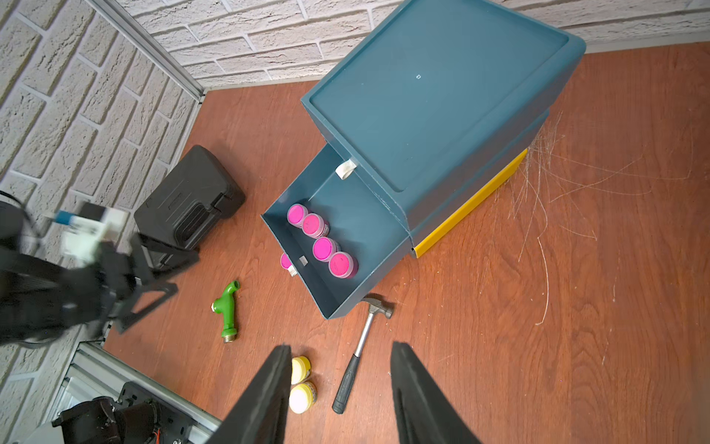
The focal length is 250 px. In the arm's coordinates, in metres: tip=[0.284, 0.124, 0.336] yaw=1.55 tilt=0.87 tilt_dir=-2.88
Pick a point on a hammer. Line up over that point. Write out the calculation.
Hammer: at (375, 309)
Going straight down, the gripper lands at: (409, 329)
Error right in the picture ≈ -0.048 m
Error up in the picture ≈ 0.027 m
Picture right, in the arm's axes = (cos(yaw), sin(yaw)) = (cos(1.55), sin(1.55)) = (0.021, 1.000)
Picture up, in the arm's axes = (-sin(yaw), cos(yaw)) = (-1.000, 0.021)
Move = error right × picture right + error up × picture up = -0.048 × (0.021, 1.000) + 0.027 × (-1.000, 0.021) = (-0.028, -0.047) m
Target = tip + move = (0.284, 0.124) + (-0.028, -0.047) = (0.256, 0.077) m
Distance to move = √((-0.028)² + (-0.047)²) = 0.055 m
Lined up before moving (within 0.02 m)? 0.055 ≥ 0.02, so no
